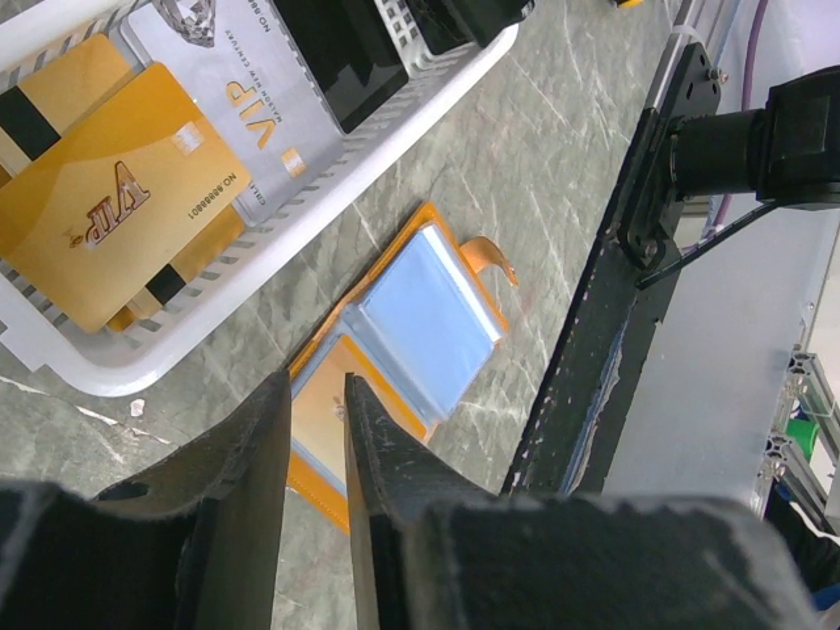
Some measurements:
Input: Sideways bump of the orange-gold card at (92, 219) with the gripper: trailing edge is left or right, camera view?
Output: right
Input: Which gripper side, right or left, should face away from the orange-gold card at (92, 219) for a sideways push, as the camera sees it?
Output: right
